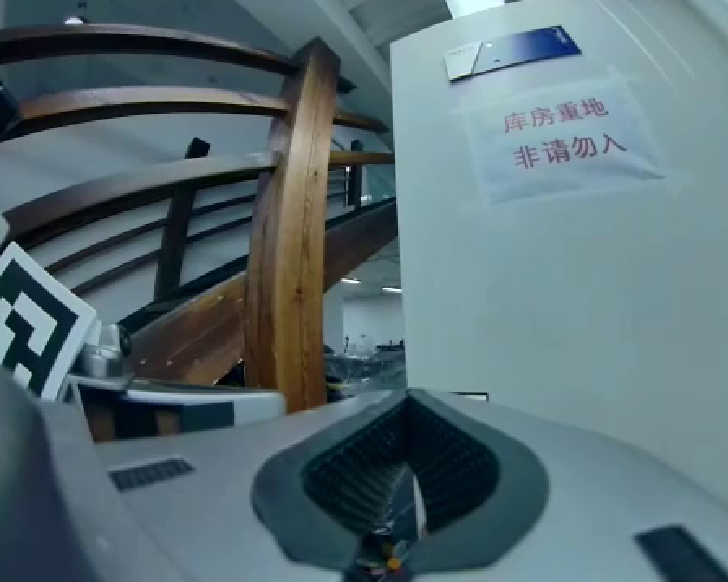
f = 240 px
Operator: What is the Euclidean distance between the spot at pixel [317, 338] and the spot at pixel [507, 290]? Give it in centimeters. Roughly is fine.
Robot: Approximately 47 centimeters.
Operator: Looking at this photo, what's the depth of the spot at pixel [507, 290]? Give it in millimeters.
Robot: Its depth is about 300 millimeters.
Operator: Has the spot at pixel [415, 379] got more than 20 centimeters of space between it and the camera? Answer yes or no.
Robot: Yes.
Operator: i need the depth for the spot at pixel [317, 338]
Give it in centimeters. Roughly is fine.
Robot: Approximately 63 centimeters.
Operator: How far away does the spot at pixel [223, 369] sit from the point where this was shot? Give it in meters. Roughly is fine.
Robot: That's 0.57 meters.
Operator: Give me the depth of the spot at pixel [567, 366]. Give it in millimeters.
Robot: The spot at pixel [567, 366] sits about 246 millimeters away.
